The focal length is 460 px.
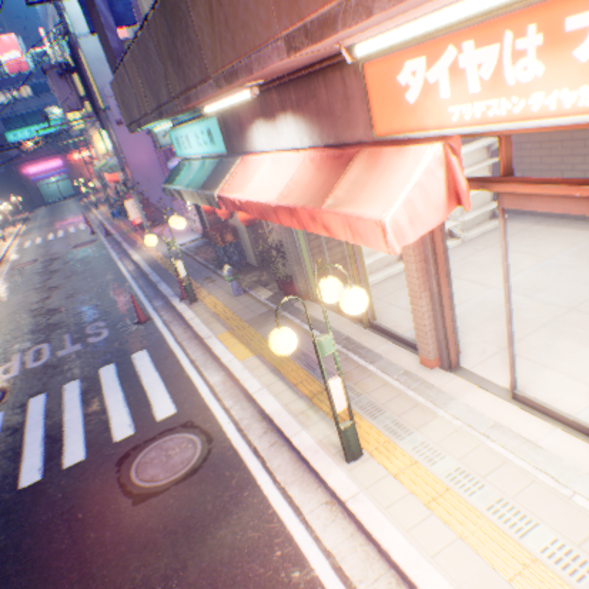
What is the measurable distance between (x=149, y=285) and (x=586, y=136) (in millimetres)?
12392

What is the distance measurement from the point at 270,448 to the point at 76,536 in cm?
262

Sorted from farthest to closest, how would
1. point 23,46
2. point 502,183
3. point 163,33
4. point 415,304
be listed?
point 23,46
point 163,33
point 415,304
point 502,183

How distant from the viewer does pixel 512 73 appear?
10.8 ft

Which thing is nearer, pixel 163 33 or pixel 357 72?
pixel 357 72

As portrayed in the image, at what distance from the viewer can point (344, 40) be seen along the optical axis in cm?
374

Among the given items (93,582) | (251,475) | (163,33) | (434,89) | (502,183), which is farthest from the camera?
(163,33)

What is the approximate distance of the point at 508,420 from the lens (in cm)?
520

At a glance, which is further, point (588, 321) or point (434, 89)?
point (588, 321)

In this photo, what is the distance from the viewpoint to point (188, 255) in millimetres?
16439

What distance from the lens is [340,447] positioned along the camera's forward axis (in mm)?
5521

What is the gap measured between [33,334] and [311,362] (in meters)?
9.96

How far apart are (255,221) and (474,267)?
4803 millimetres

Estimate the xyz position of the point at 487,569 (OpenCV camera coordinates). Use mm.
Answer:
(1631, 2330, 3702)

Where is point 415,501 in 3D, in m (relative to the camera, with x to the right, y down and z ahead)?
(1.24, 2.11, 4.51)

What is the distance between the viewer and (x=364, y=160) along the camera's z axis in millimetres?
5074

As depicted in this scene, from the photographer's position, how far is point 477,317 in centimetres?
749

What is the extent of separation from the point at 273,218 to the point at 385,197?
2.45m

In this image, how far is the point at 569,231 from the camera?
970 centimetres

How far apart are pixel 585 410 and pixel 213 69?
5762 mm

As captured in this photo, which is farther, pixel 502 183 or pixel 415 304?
pixel 415 304

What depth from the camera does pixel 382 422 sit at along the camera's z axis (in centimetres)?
572

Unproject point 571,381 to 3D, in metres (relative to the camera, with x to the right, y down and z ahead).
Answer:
(3.42, 1.08, 5.52)
